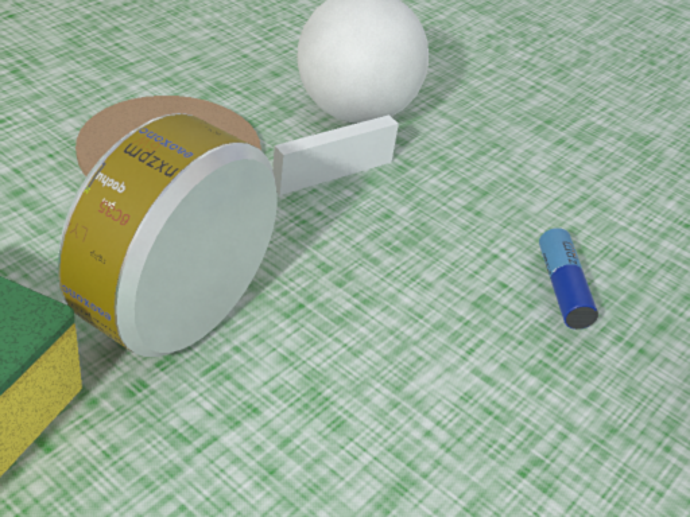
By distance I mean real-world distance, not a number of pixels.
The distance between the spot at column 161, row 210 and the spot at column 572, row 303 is 17.7 centimetres.
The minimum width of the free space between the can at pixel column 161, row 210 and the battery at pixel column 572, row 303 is 12.4 centimetres.
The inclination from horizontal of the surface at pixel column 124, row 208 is 40°.
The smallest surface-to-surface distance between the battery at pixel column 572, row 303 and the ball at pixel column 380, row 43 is 9.9 centimetres.
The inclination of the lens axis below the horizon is 41°.
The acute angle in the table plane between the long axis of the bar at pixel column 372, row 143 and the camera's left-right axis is 33°.
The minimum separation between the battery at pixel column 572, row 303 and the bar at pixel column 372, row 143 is 8.7 centimetres.
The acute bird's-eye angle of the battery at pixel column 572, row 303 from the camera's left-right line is 87°.
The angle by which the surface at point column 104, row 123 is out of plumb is 90°.
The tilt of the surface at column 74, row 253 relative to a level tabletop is 71°.
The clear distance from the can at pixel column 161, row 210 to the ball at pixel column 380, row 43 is 10.1 centimetres.
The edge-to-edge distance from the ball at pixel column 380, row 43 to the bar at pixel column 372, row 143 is 0.6 centimetres.
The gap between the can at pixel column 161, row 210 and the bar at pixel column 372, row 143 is 5.1 centimetres.
